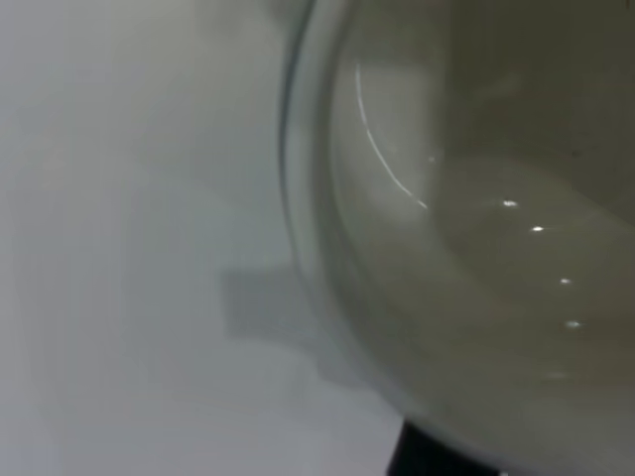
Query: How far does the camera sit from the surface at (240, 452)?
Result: approx. 217mm
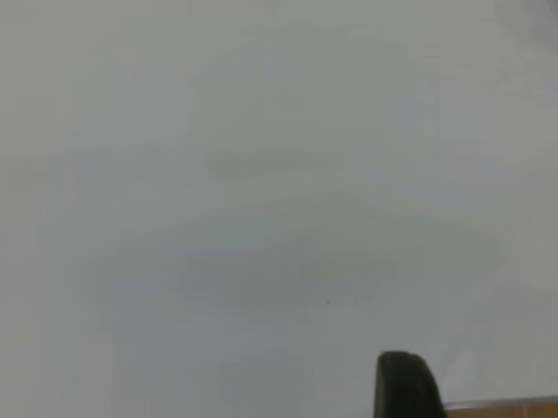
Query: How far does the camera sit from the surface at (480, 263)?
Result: approx. 492mm
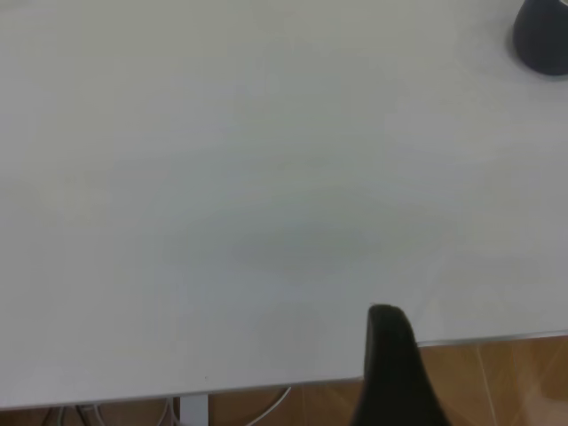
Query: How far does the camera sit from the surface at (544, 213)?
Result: approx. 501mm
